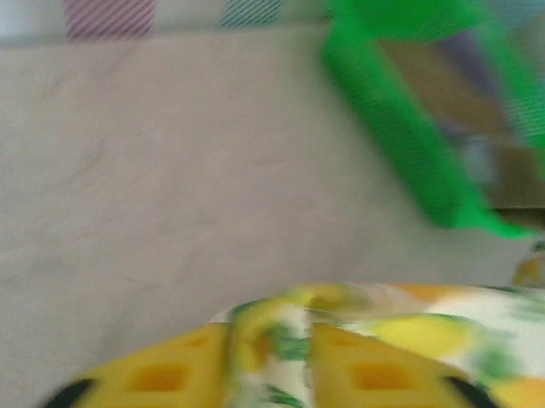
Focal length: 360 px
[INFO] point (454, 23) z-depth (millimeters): 536
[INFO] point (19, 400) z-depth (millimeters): 253
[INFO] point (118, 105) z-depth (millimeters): 361
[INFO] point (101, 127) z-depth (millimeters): 346
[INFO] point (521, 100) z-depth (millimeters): 514
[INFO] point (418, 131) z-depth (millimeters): 396
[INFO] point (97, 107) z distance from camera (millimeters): 351
